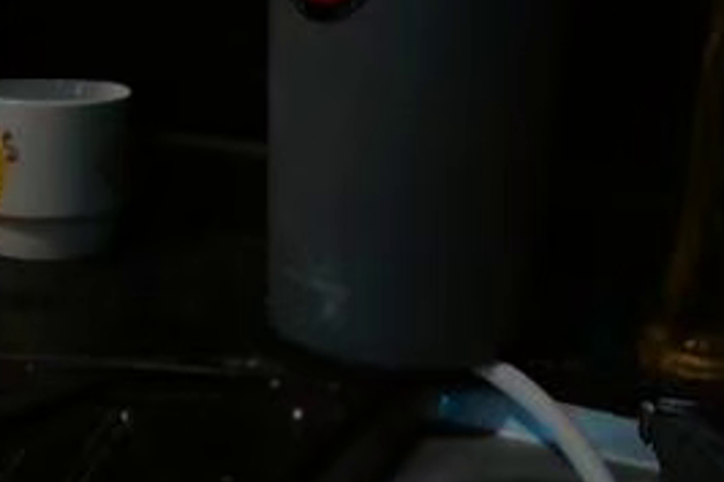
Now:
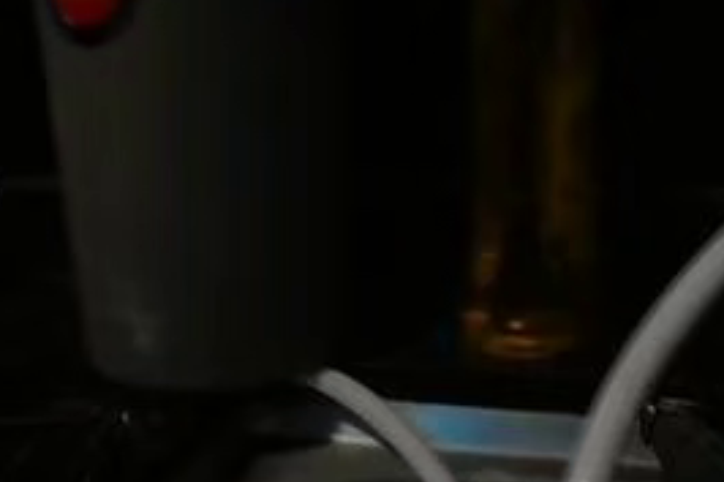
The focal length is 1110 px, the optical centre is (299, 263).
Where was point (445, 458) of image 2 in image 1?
[611, 468]
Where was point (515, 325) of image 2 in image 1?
[692, 344]
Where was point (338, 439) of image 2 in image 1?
[504, 434]
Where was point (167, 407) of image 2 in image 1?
[343, 378]
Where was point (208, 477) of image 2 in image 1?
[377, 451]
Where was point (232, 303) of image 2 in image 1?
[422, 286]
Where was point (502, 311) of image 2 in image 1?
[682, 329]
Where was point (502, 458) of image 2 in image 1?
hidden
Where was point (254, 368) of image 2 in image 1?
[433, 352]
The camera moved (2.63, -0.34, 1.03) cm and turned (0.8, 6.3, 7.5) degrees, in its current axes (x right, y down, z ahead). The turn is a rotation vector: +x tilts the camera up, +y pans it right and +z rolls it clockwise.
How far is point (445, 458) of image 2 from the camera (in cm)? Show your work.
Same point in image 1: (611, 468)
Lens distortion: small
Without the rotation = (611, 468) rotated by (-0.8, -6.3, -7.5) degrees = (508, 445)
Shift in x = 508 − 445 = 63 px
Pixels from centre = 508 − 299 = 209 px
Depth = (focal length × move right − pixels from centre × move ahead) ÷ shift = (1110 × 2.63 − 209 × 1.03) ÷ 63 = (2919.3 − 215.27) ÷ 63 = 2704.03 ÷ 63 = 42.9 cm
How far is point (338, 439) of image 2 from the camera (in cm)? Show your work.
Same point in image 1: (504, 434)
Lens distortion: small
Without the rotation = (504, 434) rotated by (-0.8, -6.3, -7.5) degrees = (402, 427)
Shift in x = 402 − 338 = 64 px
Pixels from centre = 402 − 299 = 103 px
Depth = (focal length × move right − pixels from centre × move ahead) ÷ shift = (1110 × 2.63 − 103 × 1.03) ÷ 64 = (2919.3 − 106.09) ÷ 64 = 2813.21 ÷ 64 = 44.0 cm
